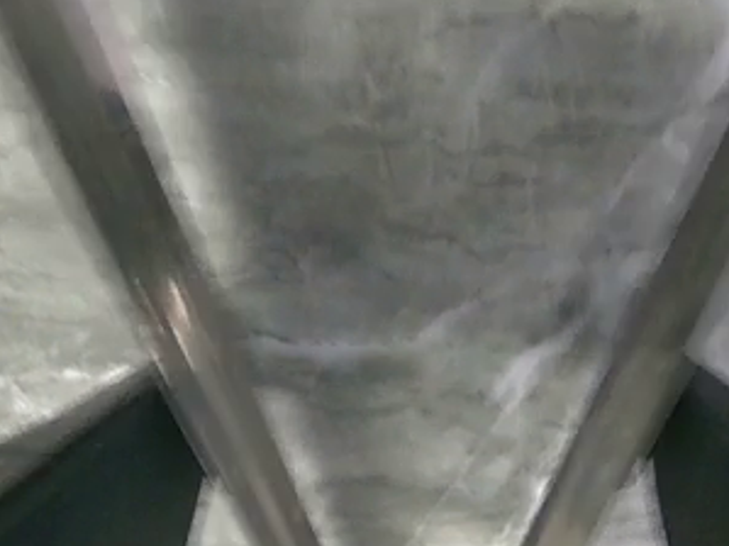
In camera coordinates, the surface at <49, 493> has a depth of 93 mm.
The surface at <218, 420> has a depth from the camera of 163 mm.
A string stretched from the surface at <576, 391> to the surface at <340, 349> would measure 38 mm.
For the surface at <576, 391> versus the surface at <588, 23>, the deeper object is the surface at <576, 391>.
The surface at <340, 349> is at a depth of 151 mm.
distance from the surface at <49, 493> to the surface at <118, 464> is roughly 17 mm
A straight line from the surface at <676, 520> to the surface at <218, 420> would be 78 mm long.
